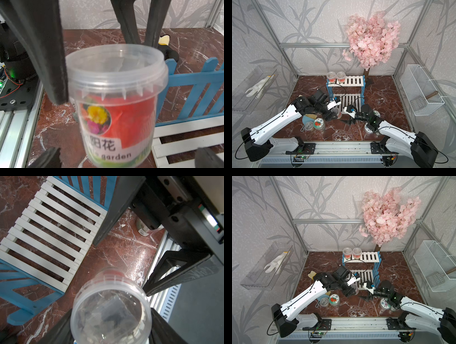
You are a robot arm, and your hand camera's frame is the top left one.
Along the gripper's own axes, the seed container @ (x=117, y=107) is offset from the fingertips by 6 millimeters to the left, 34 millimeters up and 0 millimeters back.
